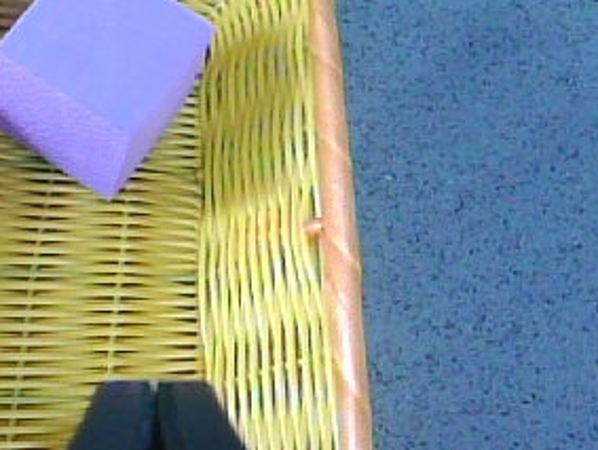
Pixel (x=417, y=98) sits 495 mm from the camera.
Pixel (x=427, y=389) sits 440 mm from the camera.
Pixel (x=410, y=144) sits 483 mm from the camera.
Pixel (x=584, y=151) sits 516 mm from the camera.
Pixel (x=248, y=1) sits 441 mm from the camera.
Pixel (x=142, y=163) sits 424 mm from the camera.
